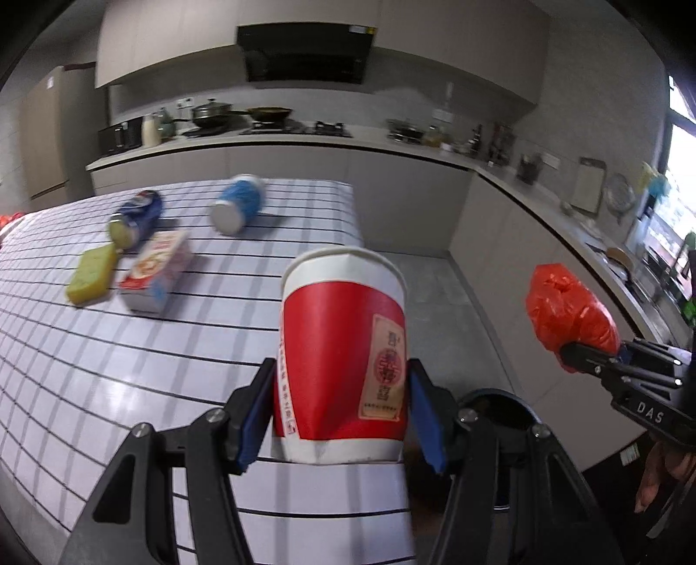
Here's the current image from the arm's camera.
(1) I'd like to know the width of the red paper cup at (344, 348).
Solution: around 4.7 centimetres
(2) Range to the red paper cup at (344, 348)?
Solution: around 8.2 centimetres
